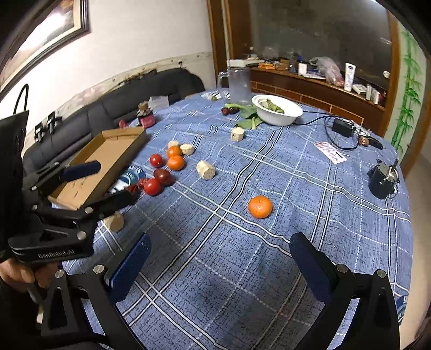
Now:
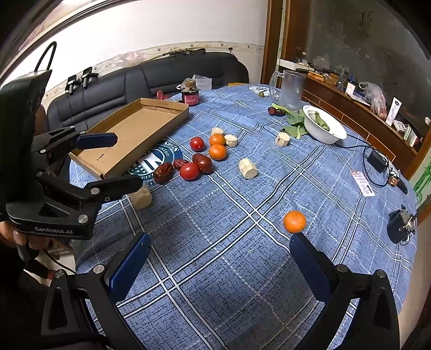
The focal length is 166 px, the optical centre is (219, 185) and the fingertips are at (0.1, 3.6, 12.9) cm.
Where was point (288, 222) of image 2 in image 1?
[253, 209]
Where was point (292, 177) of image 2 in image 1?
[252, 166]
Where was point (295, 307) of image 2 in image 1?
[284, 291]
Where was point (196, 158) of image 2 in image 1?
[156, 174]
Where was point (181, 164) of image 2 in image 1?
[144, 183]
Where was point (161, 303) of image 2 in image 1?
[148, 313]
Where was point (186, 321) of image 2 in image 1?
[175, 326]
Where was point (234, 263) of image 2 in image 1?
[208, 261]
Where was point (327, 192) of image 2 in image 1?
[292, 171]
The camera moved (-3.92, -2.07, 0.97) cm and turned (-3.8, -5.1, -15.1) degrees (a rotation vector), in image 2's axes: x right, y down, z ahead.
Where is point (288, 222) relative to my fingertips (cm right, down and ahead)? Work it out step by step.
Same point in image 1: (253, 209)
Lens distortion: too large to triangulate
Depth ≈ 21.8 cm
Right of the camera ≈ 9.7 cm
Down from the camera ≈ 5.3 cm
From the fingertips = (right, down, depth) - fingertips = (9.7, 5.3, 21.8) - (0.1, 3.6, 12.9) = (9.6, 1.7, 8.9) cm
Between the fingers? no
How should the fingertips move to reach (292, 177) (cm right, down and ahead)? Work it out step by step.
Same point in image 1: (252, 166)
Lens distortion: too large to triangulate
Depth ≈ 30.1 cm
Right of the camera ≈ 14.1 cm
Down from the camera ≈ -1.5 cm
From the fingertips = (right, down, depth) - fingertips = (14.1, -1.5, 30.1) - (0.1, 3.6, 12.9) = (14.0, -5.1, 17.2) cm
Between the fingers? no
